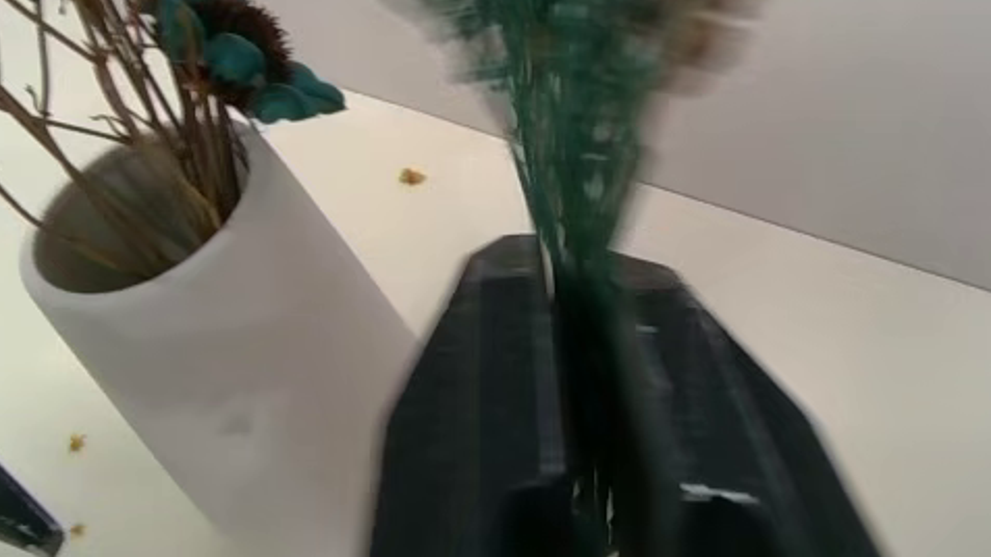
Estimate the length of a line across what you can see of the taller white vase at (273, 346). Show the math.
Real span ≈ 6.9 cm
Endpoints: (148, 445), (367, 273)
Span in the image = √((367 - 148)² + (445 - 273)²) = 278 px
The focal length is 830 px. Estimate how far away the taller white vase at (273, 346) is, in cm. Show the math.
Depth = focal length × real span / span in the image = 830 × 6.9 / 278 = 20.6 cm
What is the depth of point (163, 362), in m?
0.184
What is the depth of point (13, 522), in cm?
12.8
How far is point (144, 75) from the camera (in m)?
0.180
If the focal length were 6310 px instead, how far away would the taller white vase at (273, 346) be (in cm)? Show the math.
Depth = focal length × real span / span in the image = 6310 × 6.9 / 278 = 156.6 cm
